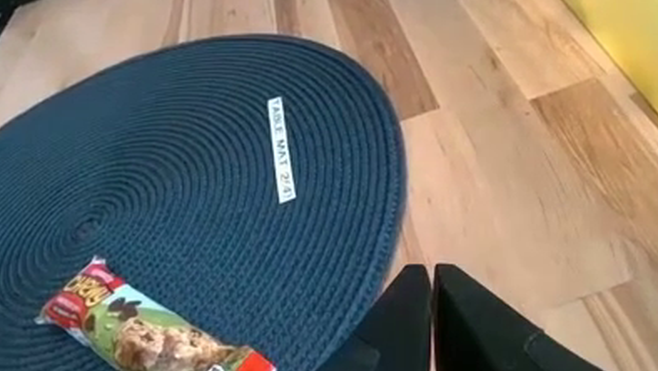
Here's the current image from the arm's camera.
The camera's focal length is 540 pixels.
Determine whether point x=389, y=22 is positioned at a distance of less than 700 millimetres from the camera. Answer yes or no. Yes
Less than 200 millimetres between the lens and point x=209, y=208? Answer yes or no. No
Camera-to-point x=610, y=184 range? Approximately 237 millimetres
